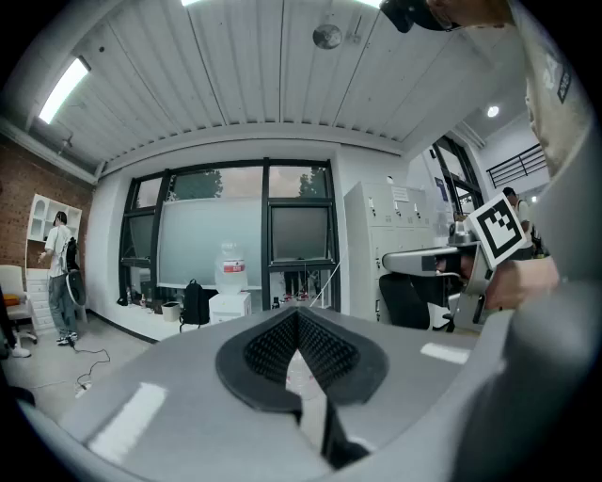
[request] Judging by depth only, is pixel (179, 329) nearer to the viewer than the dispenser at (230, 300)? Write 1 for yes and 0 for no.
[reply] 0
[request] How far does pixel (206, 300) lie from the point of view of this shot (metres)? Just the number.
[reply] 1.47
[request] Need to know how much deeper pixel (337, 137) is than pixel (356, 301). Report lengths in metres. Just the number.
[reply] 0.39
